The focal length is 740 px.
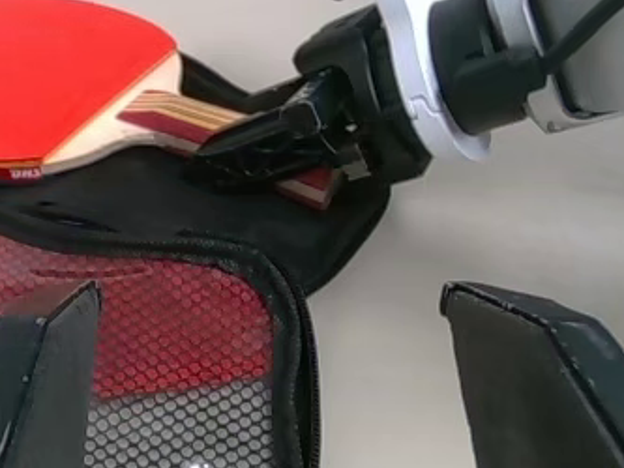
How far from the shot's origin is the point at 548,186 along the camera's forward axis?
34.4 centimetres

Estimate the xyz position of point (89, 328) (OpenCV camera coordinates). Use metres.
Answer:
(-0.028, 0.012, 0.091)

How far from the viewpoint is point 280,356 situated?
0.778 ft

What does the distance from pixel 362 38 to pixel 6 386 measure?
0.222 metres

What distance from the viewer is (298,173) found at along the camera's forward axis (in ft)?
1.002

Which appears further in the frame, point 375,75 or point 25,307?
point 375,75

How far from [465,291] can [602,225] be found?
0.242 metres

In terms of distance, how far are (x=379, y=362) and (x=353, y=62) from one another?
10.7 cm

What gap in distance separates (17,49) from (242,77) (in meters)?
0.124

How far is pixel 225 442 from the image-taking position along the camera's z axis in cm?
21.1

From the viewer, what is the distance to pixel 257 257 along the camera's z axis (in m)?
0.272

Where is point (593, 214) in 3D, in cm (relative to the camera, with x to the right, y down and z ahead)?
(11.8, -0.8, 33.0)

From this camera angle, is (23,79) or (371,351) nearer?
(371,351)

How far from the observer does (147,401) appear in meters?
0.220

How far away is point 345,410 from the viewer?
0.758 ft

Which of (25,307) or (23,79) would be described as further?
(23,79)

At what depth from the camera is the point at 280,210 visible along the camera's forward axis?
311 mm

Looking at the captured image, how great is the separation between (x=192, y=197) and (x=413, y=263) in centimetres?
9.7

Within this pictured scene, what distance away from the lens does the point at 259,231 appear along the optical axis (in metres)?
0.298

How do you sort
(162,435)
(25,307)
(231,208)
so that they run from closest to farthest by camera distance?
(25,307) < (162,435) < (231,208)

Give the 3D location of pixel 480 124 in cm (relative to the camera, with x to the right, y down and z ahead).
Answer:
(5.7, -3.8, 26.5)

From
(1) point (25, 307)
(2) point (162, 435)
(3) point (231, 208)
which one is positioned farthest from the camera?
(3) point (231, 208)

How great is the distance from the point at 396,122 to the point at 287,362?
96 millimetres
